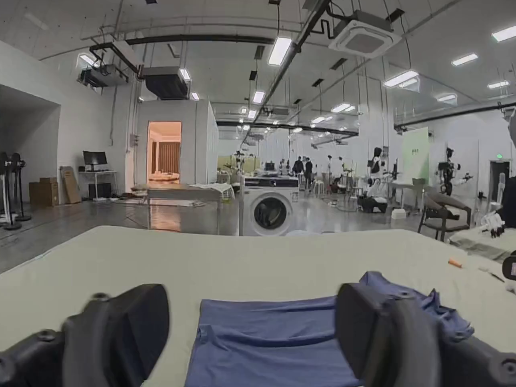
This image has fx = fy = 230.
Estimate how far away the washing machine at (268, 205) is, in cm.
249.5
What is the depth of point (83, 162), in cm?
502.9
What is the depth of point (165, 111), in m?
6.893
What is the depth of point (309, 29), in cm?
365.9
